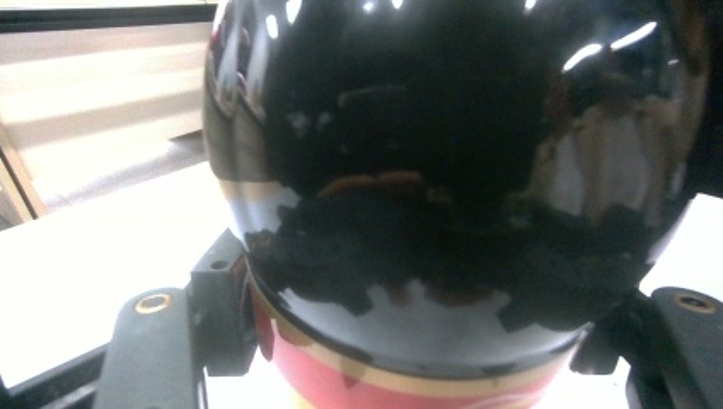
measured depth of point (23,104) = 1064 mm.
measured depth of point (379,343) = 60 mm.
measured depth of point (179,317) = 69 mm.
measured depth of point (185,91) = 1419 mm.
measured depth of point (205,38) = 1397 mm.
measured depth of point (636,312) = 72 mm.
